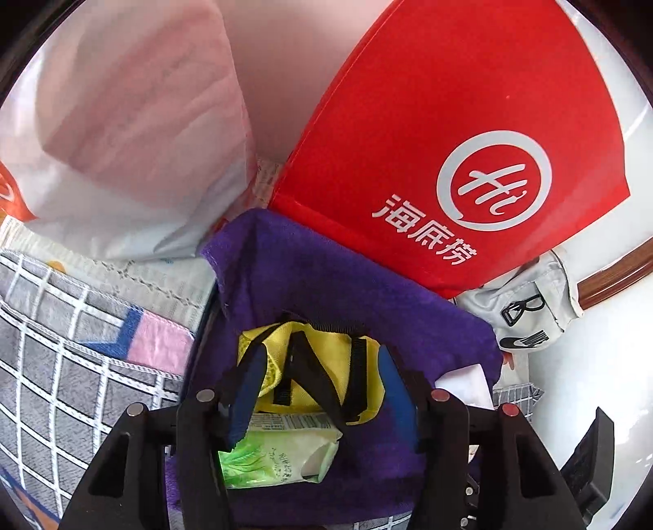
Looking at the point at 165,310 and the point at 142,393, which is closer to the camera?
the point at 142,393

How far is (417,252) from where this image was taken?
7.69 inches

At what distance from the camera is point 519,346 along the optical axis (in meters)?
0.308

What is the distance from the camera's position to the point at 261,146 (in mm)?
216

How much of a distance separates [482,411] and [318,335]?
118 millimetres

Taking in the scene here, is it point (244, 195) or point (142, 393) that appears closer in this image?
point (142, 393)

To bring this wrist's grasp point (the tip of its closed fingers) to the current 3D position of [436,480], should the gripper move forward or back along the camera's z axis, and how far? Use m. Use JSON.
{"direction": "back", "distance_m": 0.089}

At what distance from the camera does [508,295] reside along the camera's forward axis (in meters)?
0.255

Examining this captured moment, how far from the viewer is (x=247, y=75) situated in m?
0.155

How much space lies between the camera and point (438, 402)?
7.0cm

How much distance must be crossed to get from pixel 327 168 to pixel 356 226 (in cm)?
5.4

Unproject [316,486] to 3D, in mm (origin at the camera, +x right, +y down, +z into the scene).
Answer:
(-5, 154, 144)

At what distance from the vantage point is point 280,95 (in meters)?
0.173

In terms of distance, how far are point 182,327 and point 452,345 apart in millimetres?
280

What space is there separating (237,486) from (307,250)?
173 mm

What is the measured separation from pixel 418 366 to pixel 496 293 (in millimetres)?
143

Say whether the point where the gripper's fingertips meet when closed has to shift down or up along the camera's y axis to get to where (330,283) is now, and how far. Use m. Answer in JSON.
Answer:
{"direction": "up", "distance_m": 0.034}

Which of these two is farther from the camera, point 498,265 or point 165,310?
point 498,265

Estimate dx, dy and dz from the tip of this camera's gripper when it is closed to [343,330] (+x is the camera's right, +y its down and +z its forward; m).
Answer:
(0.015, -0.002, 0.046)

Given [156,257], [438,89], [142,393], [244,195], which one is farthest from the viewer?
[244,195]

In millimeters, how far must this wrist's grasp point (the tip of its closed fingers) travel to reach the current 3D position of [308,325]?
39

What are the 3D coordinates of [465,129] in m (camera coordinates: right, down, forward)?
(0.074, -0.080, 0.096)

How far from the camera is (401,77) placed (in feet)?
0.272

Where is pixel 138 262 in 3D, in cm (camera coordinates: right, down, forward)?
(-13.6, -1.5, 14.8)

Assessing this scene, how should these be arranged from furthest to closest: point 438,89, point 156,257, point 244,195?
1. point 244,195
2. point 156,257
3. point 438,89

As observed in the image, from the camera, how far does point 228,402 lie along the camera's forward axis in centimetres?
7.2

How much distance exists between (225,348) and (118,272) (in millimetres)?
98
